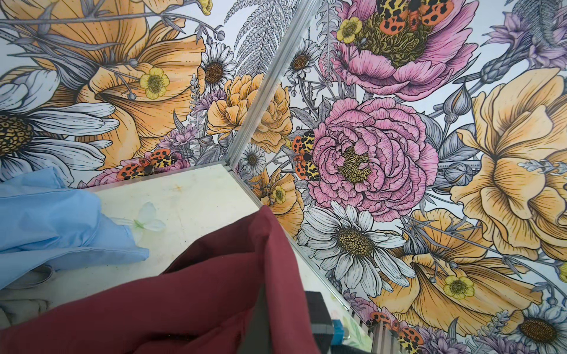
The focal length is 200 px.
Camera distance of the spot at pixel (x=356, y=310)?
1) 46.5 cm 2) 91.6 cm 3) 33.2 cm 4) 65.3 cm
4
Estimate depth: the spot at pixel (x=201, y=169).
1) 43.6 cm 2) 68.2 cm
2
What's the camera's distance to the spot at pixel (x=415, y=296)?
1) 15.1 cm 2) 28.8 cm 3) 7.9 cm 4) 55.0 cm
4
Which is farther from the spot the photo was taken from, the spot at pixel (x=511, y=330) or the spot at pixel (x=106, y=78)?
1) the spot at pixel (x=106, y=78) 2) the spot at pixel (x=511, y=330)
2
